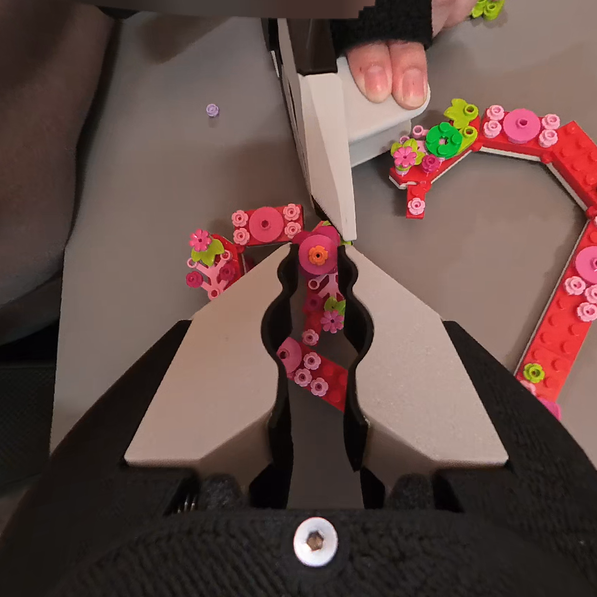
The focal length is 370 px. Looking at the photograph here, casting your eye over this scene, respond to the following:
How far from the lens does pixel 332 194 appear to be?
5.90 inches

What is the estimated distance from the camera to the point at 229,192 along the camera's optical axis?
0.22m

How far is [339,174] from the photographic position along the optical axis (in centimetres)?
14.6

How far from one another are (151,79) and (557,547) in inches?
12.39

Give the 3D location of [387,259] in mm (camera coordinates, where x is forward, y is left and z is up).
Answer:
(184, -45, 20)

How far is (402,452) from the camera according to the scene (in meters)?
0.07

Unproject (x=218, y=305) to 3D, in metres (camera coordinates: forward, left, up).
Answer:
(0.103, 0.021, -0.001)

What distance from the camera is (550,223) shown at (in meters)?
0.16

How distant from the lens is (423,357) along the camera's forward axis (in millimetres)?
84

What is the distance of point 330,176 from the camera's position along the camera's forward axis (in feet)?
0.48

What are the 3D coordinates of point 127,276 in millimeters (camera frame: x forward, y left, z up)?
(228, 101, 14)

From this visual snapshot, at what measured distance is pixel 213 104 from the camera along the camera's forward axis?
23.3 cm

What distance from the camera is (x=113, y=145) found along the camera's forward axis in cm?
25.7
